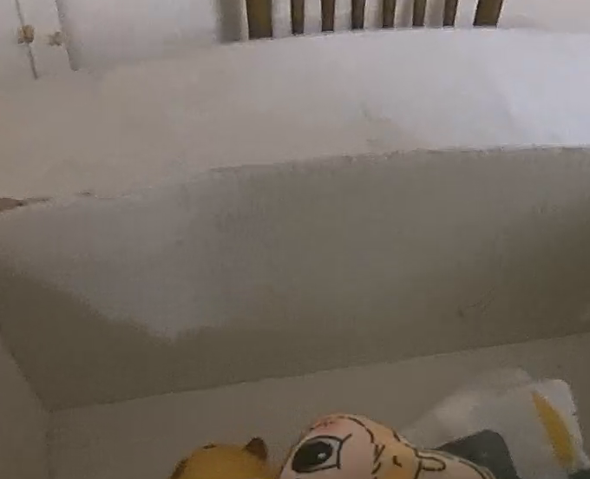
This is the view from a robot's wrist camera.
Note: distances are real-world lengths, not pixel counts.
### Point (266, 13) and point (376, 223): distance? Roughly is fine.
0.84 m

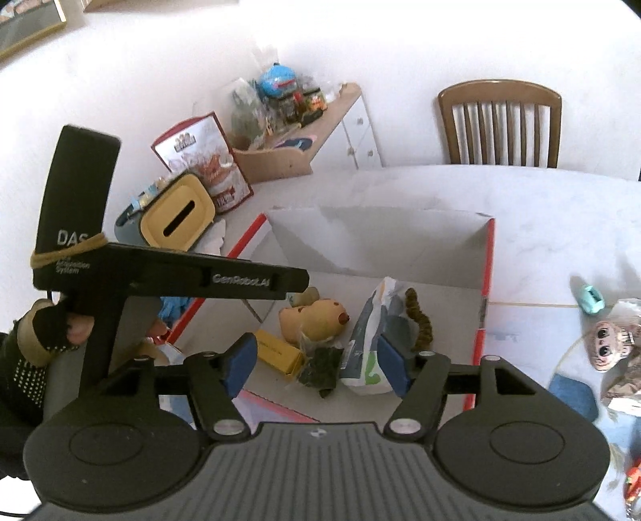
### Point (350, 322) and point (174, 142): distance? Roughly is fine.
0.52 m

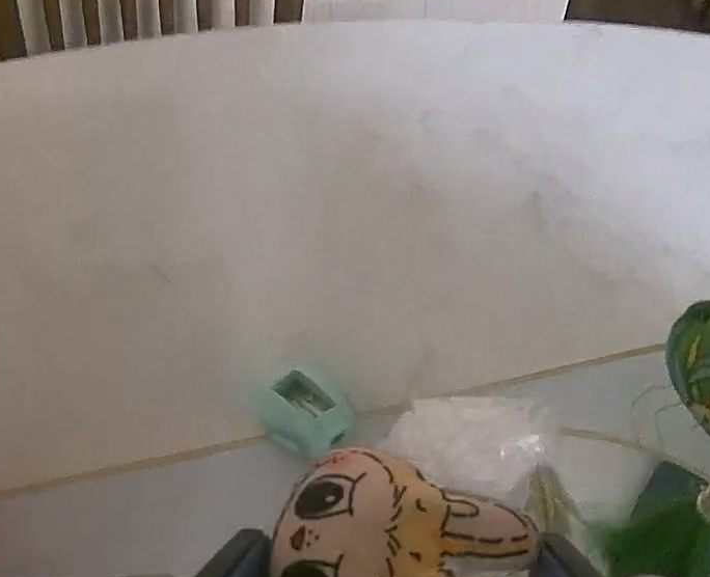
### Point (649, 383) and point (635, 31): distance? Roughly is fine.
0.34 m

